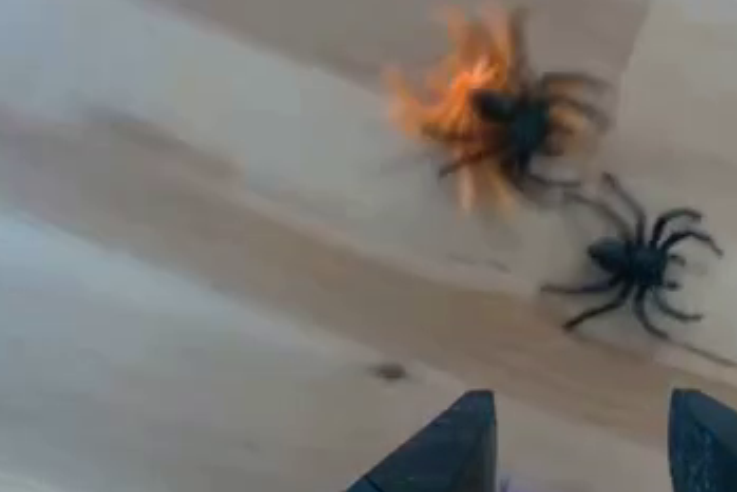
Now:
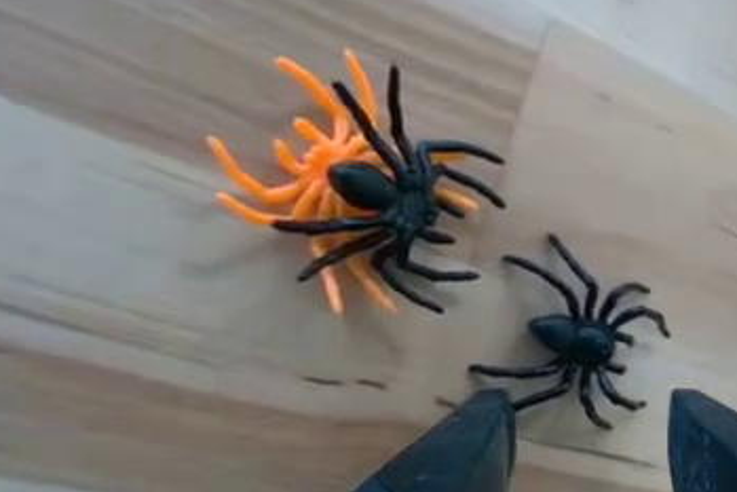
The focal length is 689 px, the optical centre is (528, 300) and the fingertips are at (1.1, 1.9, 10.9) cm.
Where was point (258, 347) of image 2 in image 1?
[412, 227]
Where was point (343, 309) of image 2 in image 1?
[473, 203]
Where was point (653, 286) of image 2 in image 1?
[709, 211]
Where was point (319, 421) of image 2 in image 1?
[455, 290]
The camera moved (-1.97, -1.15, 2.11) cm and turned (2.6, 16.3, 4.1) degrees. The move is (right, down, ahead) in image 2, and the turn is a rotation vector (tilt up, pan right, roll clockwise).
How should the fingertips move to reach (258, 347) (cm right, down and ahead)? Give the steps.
Match in image 1: (412, 227)
Lens distortion: small
Without the rotation = (412, 227) rotated by (-2.6, -16.3, -4.1) degrees = (191, 270)
Disparity in y = 270 - 347 = -77 px
Pixels from centre = 270 - 300 = -30 px
Depth = (focal length · move down - pixels from centre · move ahead) / disparity = (689 · (-1.15) - (-30) · 2.11) / (-77) = (-792.35 - (-63.3)) / (-77) = -729.05 / (-77) = 9.5 cm
Right of the camera = (x - centre x) · depth / focal length = (258 - 528) · 9.5 / 689 = -3.7 cm
Down from the camera = (y - centre y) · depth / focal length = (347 - 300) · 9.5 / 689 = 0.6 cm
Offset = (right, down, depth) - fingertips = (-3.7, 0.6, 9.5) - (1.1, 1.9, 10.9) = (-4.8, -1.3, -1.4) cm
Would the fingertips close on that exact spot? maybe
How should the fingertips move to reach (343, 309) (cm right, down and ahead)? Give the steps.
Match in image 1: (473, 203)
Lens distortion: small
Without the rotation = (473, 203) rotated by (-2.6, -16.3, -4.1) degrees = (260, 241)
Disparity in x = 260 - 343 = -83 px
Pixels from centre = 260 - 528 = -268 px
Depth = (focal length · move right - pixels from centre · move ahead) / disparity = (689 · (-1.97) - (-268) · 2.11) / (-83) = (-1357.33 - (-565.48)) / (-83) = -791.85 / (-83) = 9.5 cm
Right of the camera = (x - centre x) · depth / focal length = (343 - 528) · 9.5 / 689 = -2.6 cm
Down from the camera = (y - centre y) · depth / focal length = (309 - 300) · 9.5 / 689 = 0.1 cm
Offset = (right, down, depth) - fingertips = (-2.6, 0.1, 9.5) - (1.1, 1.9, 10.9) = (-3.7, -1.8, -1.4) cm
Would the fingertips close on that exact spot? no
